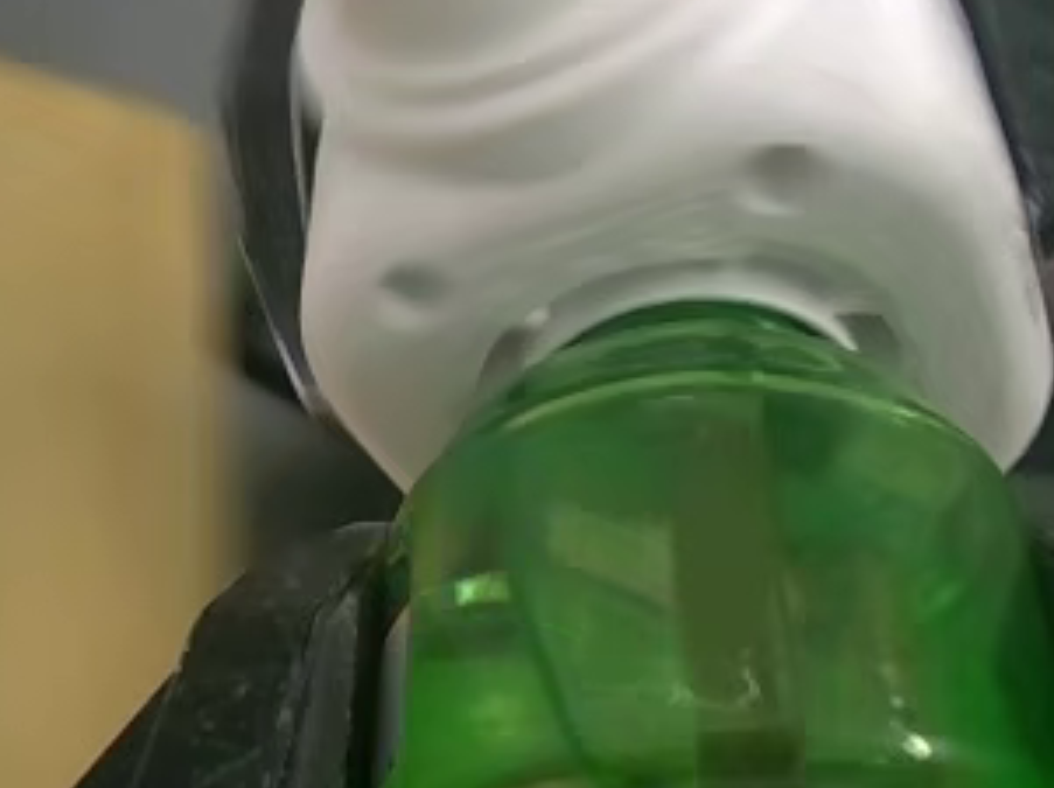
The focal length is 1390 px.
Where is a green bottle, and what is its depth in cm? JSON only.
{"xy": [733, 761], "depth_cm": 6.7}
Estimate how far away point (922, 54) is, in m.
0.091
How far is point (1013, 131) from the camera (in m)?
0.106
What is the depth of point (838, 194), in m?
0.090
